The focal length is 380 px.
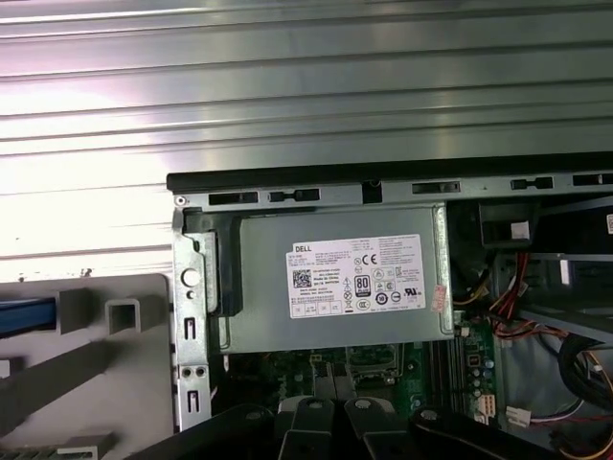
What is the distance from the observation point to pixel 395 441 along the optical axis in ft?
0.297

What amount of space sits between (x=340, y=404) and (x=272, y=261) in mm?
106

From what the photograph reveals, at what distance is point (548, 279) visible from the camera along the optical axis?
36.3 cm

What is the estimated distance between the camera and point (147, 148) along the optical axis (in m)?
0.377

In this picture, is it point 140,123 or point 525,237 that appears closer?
point 525,237

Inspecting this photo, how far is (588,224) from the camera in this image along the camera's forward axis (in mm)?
253

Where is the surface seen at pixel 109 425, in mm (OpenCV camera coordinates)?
(-188, 183, 358)

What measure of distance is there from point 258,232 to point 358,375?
20.0 cm

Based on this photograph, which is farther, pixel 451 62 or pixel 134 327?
pixel 451 62

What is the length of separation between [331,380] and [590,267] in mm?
342

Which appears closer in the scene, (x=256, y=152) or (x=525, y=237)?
(x=525, y=237)

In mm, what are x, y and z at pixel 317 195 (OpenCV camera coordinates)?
(6, -22, 208)

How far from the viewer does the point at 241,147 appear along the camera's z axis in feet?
1.243

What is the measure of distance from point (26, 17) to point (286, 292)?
408 mm

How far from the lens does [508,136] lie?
38.4cm

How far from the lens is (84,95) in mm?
379

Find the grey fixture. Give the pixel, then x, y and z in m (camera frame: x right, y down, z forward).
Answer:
(115,382), at (-0.184, 0.142, 0.361)

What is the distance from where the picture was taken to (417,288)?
0.709 ft
